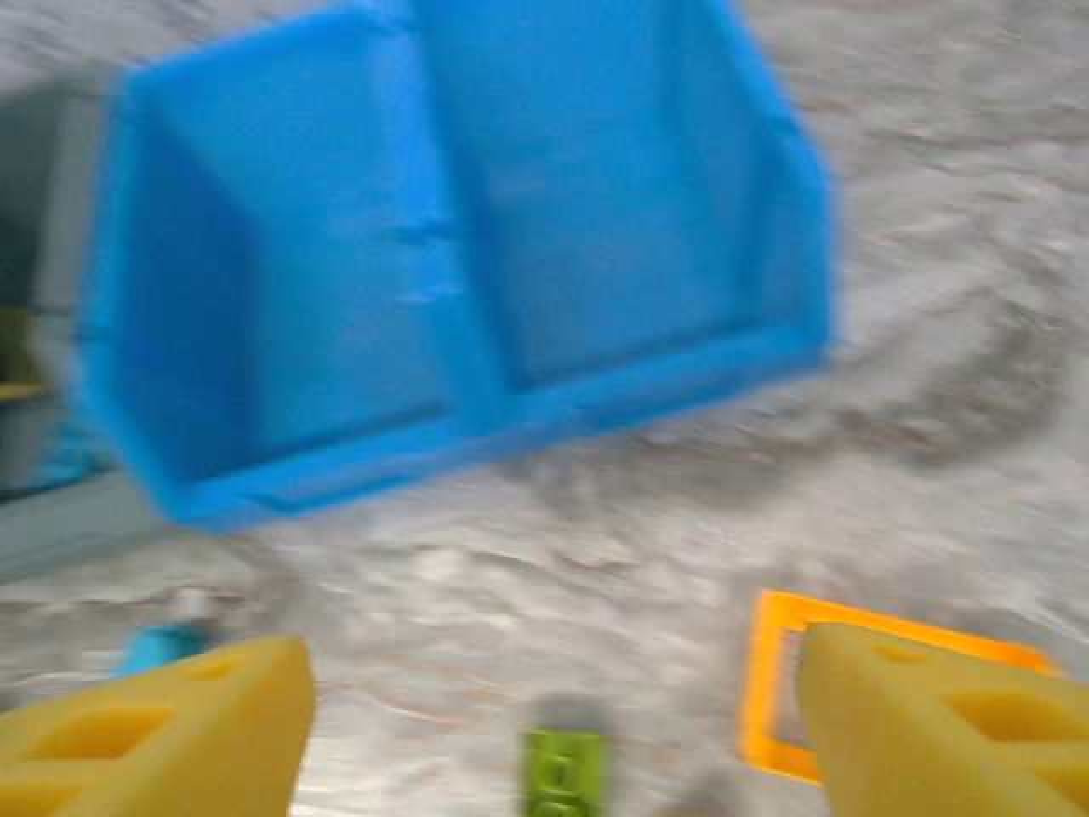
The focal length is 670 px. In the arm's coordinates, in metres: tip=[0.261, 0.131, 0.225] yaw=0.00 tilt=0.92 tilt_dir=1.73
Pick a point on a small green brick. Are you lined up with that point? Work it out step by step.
Small green brick: at (565, 761)
Going straight down, the gripper lands at: (657, 713)
Error right in the image ≈ -0.035 m
Error up in the image ≈ -0.017 m
Image right, in the arm's axes = (cos(yaw), sin(yaw)) = (cos(0.00), sin(0.00)) = (1.000, 0.000)
Image up, in the arm's axes = (-sin(yaw), cos(yaw)) = (0.000, 1.000)
Move = error right × image right + error up × image up = -0.035 × (1.000, 0.000) + (-0.017) × (0.000, 1.000) = (-0.035, -0.017) m
Goal = tip + move = (0.261, 0.131) + (-0.035, -0.017) = (0.226, 0.114) m
Length of the move = √((-0.035)² + (-0.017)²) = 0.039 m
Lined up (within 0.02 m)? 0.039 ≥ 0.02, so no
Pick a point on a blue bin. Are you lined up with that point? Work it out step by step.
Blue bin: at (421, 239)
Going straight down, the gripper lands at: (657, 713)
Error right in the image ≈ -0.070 m
Error up in the image ≈ 0.168 m
Image right, in the arm's axes = (cos(yaw), sin(yaw)) = (cos(0.00), sin(0.00)) = (1.000, 0.000)
Image up, in the arm's axes = (-sin(yaw), cos(yaw)) = (0.000, 1.000)
Move = error right × image right + error up × image up = -0.070 × (1.000, 0.000) + 0.168 × (0.000, 1.000) = (-0.070, 0.168) m
Goal = tip + move = (0.261, 0.131) + (-0.070, 0.168) = (0.191, 0.299) m
Length of the move = √((-0.070)² + 0.168²) = 0.182 m
Lined up (within 0.02 m)? 0.182 ≥ 0.02, so no
